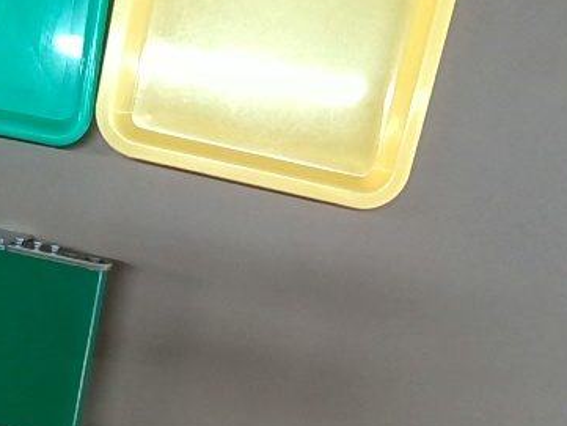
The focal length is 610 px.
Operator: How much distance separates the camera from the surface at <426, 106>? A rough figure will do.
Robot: about 51 cm
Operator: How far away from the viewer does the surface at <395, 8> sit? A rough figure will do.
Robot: about 53 cm
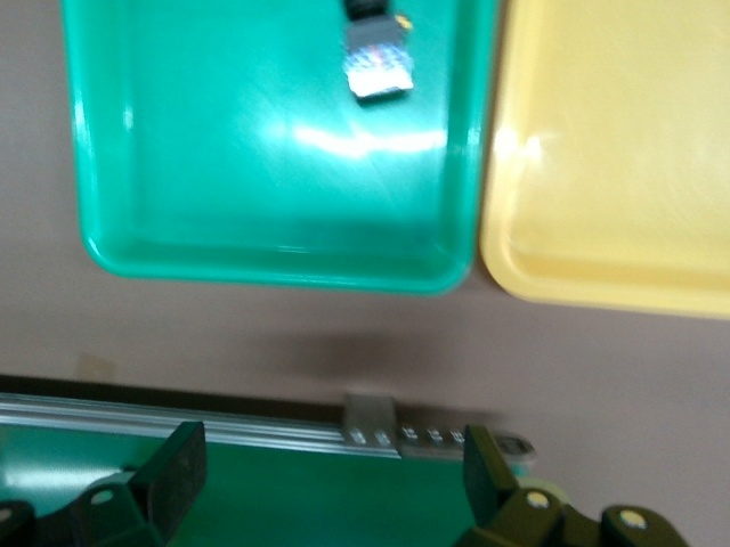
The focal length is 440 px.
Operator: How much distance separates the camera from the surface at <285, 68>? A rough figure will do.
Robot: about 28 cm
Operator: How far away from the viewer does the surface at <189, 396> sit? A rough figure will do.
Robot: about 33 cm
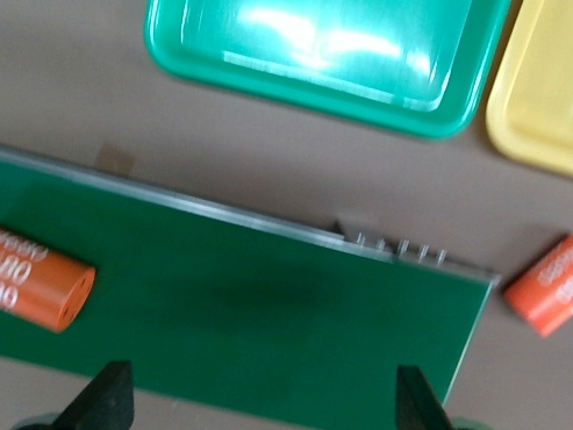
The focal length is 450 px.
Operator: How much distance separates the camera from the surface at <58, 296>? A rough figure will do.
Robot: about 30 cm
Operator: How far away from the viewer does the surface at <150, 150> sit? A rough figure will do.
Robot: about 37 cm
